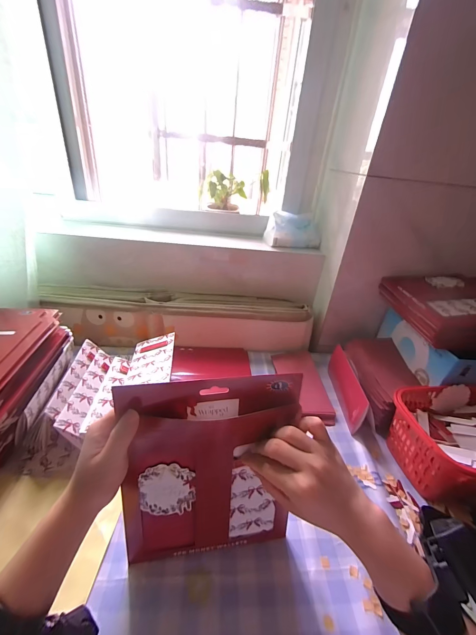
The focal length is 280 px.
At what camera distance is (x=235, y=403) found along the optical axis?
0.299 metres

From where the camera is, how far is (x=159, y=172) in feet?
3.101

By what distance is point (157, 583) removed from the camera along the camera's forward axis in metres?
0.315

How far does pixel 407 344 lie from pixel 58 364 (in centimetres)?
68.6

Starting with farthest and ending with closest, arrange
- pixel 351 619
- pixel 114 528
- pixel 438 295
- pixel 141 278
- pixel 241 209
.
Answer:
1. pixel 241 209
2. pixel 141 278
3. pixel 438 295
4. pixel 114 528
5. pixel 351 619

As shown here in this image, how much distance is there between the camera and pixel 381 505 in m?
0.406

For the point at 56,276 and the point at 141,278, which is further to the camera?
the point at 141,278

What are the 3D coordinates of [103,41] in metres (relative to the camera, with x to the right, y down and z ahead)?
(-0.372, -0.767, 0.771)

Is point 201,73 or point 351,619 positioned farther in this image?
point 201,73

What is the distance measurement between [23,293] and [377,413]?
75.7 cm

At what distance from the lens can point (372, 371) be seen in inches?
22.00

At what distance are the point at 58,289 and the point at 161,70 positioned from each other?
0.730m

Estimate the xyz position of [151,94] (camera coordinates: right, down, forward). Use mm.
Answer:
(-265, -680, 850)

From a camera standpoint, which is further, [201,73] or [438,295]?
[201,73]

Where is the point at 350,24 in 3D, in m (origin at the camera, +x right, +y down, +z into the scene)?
(0.236, -0.612, 0.582)

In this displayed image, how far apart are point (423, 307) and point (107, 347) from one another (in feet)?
2.251

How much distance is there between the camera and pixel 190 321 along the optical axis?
660 millimetres

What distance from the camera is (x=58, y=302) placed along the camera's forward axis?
2.033 feet

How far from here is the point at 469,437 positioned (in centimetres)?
43.3

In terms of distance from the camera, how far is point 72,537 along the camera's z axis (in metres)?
0.253

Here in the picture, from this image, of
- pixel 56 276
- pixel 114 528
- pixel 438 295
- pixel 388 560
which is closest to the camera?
pixel 388 560

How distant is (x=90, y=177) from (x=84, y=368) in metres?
0.543

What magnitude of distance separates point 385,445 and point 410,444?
0.241ft
